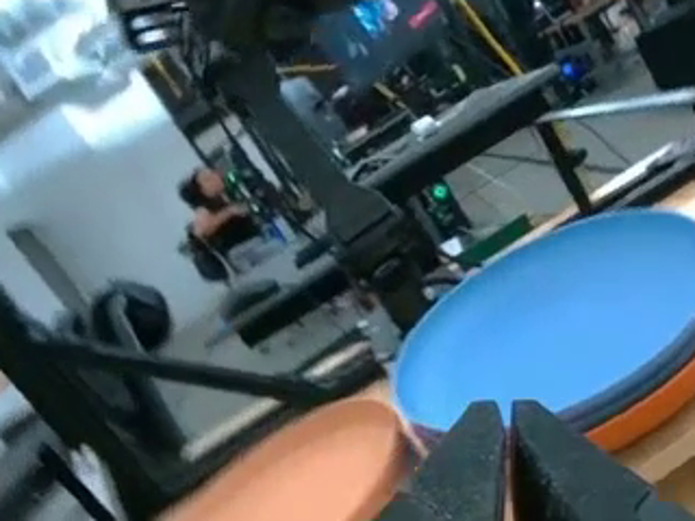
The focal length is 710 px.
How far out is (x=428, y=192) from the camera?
4.329 feet

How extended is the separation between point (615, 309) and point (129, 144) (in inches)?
185.84

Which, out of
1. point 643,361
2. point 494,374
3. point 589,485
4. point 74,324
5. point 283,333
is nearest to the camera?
point 589,485

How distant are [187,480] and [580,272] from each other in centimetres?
55.9

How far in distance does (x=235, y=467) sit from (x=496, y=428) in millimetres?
422

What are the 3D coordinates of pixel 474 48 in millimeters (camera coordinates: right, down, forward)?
(261, -428, 1440)

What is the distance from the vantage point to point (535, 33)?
4657 millimetres

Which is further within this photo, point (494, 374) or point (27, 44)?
point (27, 44)

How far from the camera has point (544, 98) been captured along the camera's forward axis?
122.8 cm

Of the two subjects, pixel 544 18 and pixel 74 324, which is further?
pixel 544 18

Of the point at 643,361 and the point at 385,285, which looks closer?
the point at 643,361

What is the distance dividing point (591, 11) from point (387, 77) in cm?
370.7

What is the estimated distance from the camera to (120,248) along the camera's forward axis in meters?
4.907

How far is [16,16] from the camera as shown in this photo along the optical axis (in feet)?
14.927

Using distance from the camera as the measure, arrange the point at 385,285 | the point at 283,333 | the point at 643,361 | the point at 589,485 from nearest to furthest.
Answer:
the point at 589,485
the point at 643,361
the point at 385,285
the point at 283,333

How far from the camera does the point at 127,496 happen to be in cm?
77.2

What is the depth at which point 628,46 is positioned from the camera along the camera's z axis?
14.891ft

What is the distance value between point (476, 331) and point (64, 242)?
481.8 centimetres

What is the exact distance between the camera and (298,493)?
1.392 feet

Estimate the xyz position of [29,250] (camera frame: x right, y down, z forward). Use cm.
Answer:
(-201.8, -5.1, 486.4)

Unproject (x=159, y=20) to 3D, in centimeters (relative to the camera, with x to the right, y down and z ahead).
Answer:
(-10.9, -14.2, 44.9)

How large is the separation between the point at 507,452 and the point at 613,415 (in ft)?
0.757

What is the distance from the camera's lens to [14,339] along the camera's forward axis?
0.729 metres
